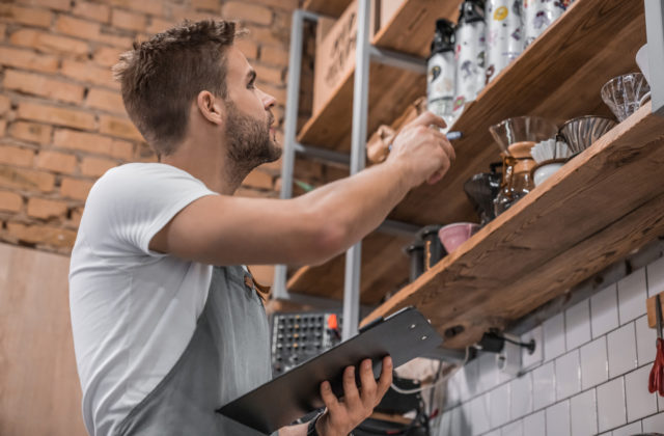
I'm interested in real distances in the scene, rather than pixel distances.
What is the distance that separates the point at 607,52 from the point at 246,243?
118 centimetres

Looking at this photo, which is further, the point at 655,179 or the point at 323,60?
the point at 323,60

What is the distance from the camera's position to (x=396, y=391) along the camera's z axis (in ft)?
8.86

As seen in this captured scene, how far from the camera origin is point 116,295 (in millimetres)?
1303

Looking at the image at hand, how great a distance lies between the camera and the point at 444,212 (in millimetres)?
2779

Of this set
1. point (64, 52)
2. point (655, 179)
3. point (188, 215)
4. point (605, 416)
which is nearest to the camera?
point (188, 215)

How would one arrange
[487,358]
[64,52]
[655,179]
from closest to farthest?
[655,179] → [487,358] → [64,52]

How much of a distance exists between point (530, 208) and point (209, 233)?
0.88 meters

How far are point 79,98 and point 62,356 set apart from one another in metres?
1.07

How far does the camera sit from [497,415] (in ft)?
8.34

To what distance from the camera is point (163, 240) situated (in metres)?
1.21

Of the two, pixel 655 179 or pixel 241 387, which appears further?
pixel 655 179

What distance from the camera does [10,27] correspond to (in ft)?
12.1

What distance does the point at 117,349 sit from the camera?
50.1 inches

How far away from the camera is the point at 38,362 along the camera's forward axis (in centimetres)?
320

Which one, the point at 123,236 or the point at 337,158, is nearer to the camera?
the point at 123,236

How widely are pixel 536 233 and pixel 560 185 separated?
246 millimetres

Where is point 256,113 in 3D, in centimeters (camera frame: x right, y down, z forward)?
(-13, -18, 160)

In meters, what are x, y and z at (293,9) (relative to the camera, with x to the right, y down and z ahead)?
(-0.18, -0.95, 4.16)

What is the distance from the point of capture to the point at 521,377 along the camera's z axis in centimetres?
246

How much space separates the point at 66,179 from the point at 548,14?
212 cm

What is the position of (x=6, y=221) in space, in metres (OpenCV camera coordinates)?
(-1.22, 0.01, 3.41)

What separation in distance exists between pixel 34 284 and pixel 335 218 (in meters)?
2.37
